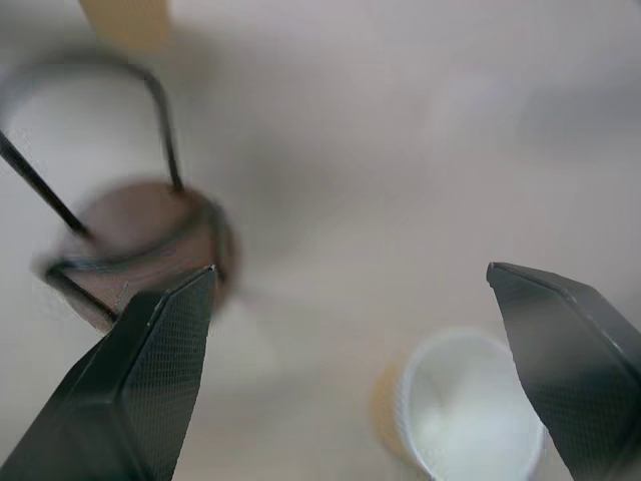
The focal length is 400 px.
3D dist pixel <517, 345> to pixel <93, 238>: 242 mm
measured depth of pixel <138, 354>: 63 mm
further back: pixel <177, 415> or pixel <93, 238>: Pixel <93, 238>
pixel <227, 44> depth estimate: 335 mm
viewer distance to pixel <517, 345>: 89 mm
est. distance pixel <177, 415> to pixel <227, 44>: 331 mm
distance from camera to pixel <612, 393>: 62 mm
